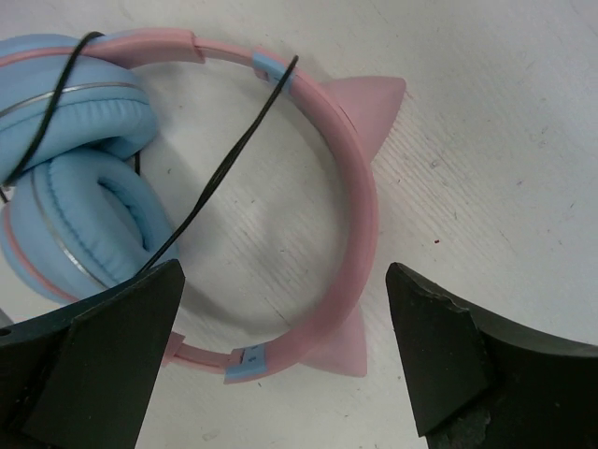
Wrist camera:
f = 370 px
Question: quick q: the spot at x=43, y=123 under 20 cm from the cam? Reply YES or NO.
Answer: YES.

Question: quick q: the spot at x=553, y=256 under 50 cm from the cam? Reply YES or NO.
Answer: YES.

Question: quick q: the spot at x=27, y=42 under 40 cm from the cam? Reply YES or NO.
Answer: YES.

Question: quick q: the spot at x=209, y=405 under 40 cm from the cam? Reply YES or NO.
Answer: YES.

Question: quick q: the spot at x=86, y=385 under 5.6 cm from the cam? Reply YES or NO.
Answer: NO.

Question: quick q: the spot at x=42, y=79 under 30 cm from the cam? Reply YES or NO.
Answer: YES.

